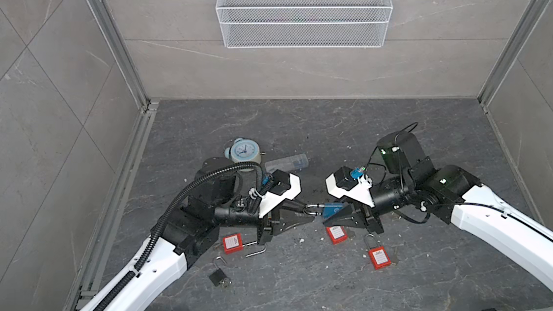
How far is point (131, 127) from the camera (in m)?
1.229
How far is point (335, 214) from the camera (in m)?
0.665
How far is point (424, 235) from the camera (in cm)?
92.8
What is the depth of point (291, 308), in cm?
81.6
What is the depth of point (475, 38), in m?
1.094
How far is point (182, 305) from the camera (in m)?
0.820
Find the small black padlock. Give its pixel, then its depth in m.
(219, 278), 0.852 m
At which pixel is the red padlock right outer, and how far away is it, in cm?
(380, 258), 87.1 cm
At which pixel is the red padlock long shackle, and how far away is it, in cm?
(232, 243), 89.2 cm
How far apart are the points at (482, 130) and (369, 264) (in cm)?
60.0
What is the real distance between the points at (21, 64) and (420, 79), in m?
1.075
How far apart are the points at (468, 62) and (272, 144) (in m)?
0.681
